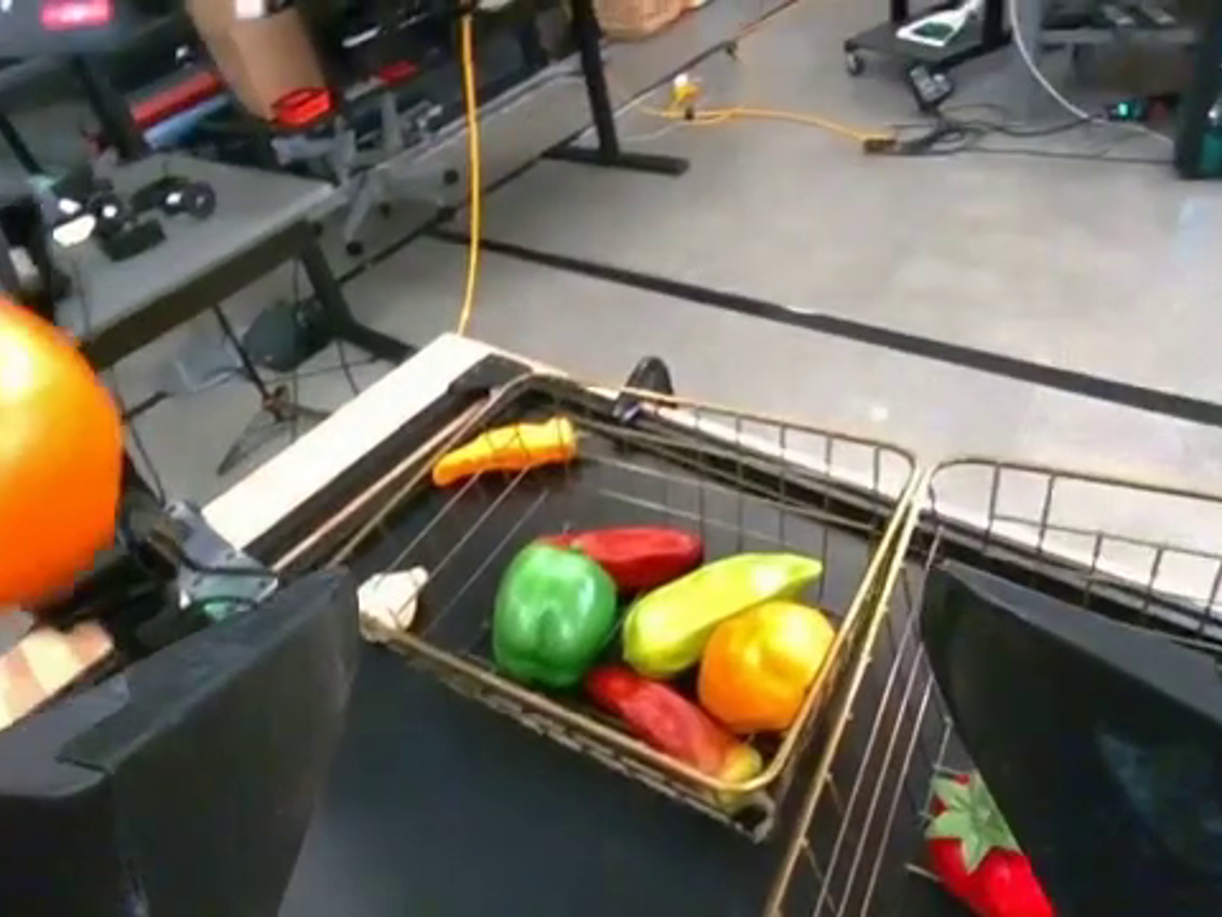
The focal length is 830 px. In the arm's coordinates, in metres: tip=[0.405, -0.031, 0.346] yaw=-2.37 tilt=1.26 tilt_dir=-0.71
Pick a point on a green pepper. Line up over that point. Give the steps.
Green pepper: pixel (556, 612)
Where the gripper would land: below the image
Error right in the image ≈ -0.103 m
Error up in the image ≈ 0.255 m
Image right, in the arm's axes = (cos(yaw), sin(yaw)) = (cos(-2.37), sin(-2.37)) = (-0.717, -0.697)
Image up, in the arm's axes = (-sin(yaw), cos(yaw)) = (0.697, -0.717)
Move = error right × image right + error up × image up = -0.103 × (-0.717, -0.697) + 0.255 × (0.697, -0.717) = (0.252, -0.111) m
Goal = tip + move = (0.405, -0.031) + (0.252, -0.111) = (0.657, -0.142) m
Distance to move = √(0.252² + (-0.111)²) = 0.275 m
Lined up before moving (within 0.02 m)? 0.275 ≥ 0.02, so no
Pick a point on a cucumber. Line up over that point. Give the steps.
Cucumber: pixel (719, 594)
Where the gripper would land: below the image
Error right in the image ≈ -0.006 m
Error up in the image ≈ 0.262 m
Image right, in the arm's axes = (cos(yaw), sin(yaw)) = (cos(-2.37), sin(-2.37)) = (-0.717, -0.697)
Image up, in the arm's axes = (-sin(yaw), cos(yaw)) = (0.697, -0.717)
Move = error right × image right + error up × image up = -0.006 × (-0.717, -0.697) + 0.262 × (0.697, -0.717) = (0.187, -0.184) m
Goal = tip + move = (0.405, -0.031) + (0.187, -0.184) = (0.592, -0.215) m
Distance to move = √(0.187² + (-0.184)²) = 0.262 m
Lined up before moving (within 0.02 m)? 0.262 ≥ 0.02, so no
